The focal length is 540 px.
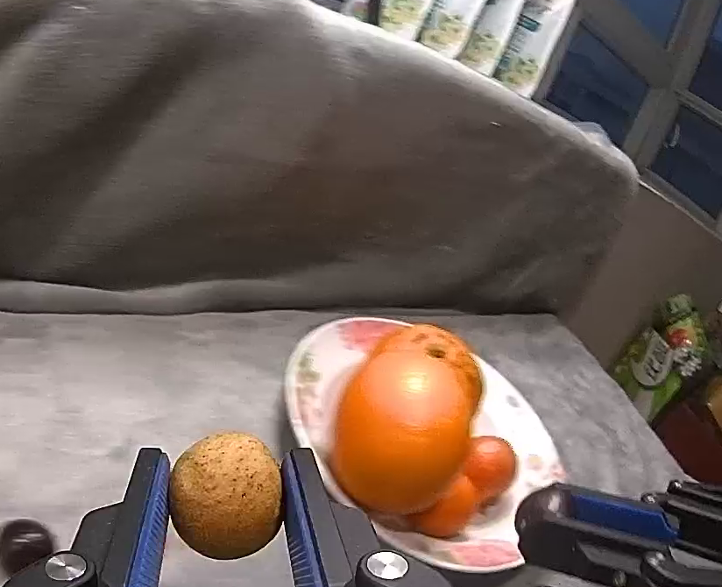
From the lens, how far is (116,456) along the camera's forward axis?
21.4 cm

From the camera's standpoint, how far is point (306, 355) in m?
0.290

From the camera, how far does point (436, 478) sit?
0.700 ft

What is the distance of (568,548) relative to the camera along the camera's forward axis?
0.513ft

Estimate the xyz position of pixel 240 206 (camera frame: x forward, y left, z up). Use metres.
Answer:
(0.302, 0.068, 0.051)

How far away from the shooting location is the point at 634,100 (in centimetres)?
177.0

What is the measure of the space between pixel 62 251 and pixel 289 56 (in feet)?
0.550

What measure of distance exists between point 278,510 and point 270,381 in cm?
19.5

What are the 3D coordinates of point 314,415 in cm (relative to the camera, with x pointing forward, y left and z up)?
(26.5, 2.3, -6.1)

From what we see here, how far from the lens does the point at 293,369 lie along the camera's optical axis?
0.273m

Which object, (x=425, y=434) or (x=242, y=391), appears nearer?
(x=425, y=434)

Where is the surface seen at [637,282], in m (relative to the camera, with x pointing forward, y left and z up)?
(0.716, -0.411, 0.021)

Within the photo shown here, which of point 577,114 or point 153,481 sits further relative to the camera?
point 577,114

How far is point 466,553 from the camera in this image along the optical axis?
0.761ft

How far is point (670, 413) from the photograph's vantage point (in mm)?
797

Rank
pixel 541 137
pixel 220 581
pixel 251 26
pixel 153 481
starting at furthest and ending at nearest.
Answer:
1. pixel 541 137
2. pixel 251 26
3. pixel 220 581
4. pixel 153 481

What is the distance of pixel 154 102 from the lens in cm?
24.6

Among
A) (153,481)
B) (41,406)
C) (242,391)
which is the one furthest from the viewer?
(242,391)

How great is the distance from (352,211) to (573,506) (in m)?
0.238

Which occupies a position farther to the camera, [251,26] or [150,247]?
[150,247]

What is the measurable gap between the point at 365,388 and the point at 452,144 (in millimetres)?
209

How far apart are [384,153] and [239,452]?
10.23 inches

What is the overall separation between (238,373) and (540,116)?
1.015 ft
